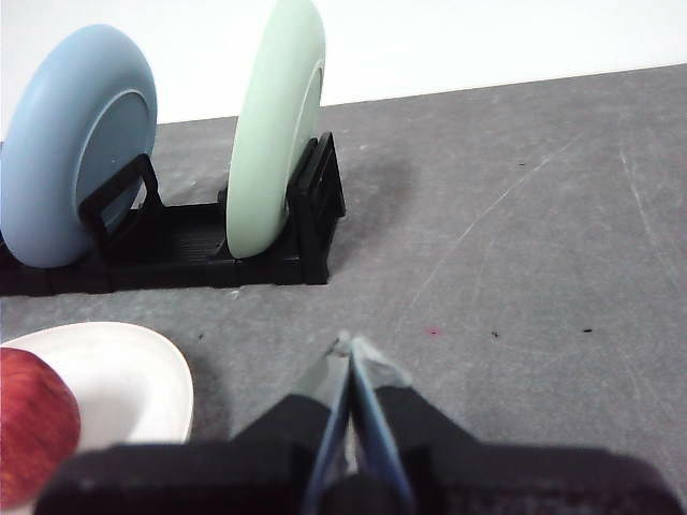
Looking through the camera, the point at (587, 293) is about 31.5 centimeters away.
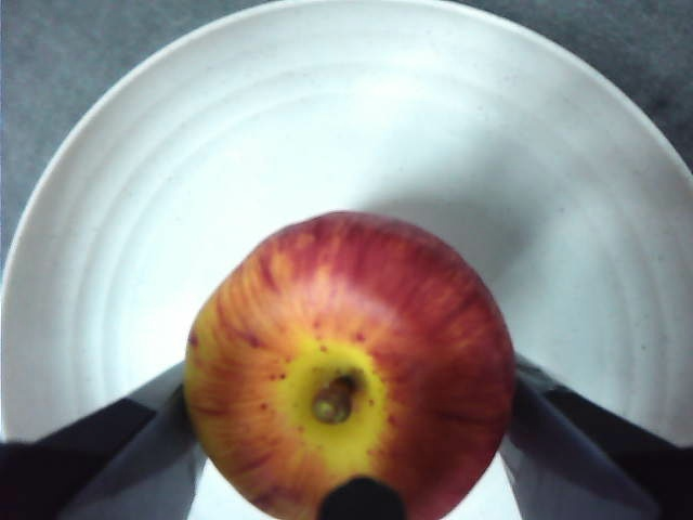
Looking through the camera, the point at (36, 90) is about 16.5 centimeters away.
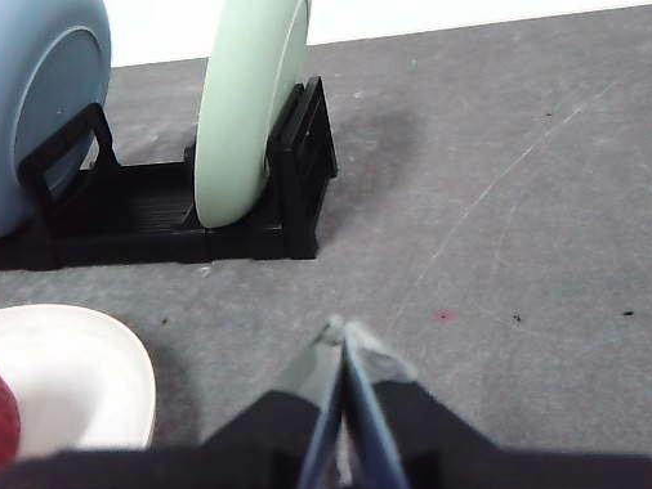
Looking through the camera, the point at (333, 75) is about 64.2 centimeters away.
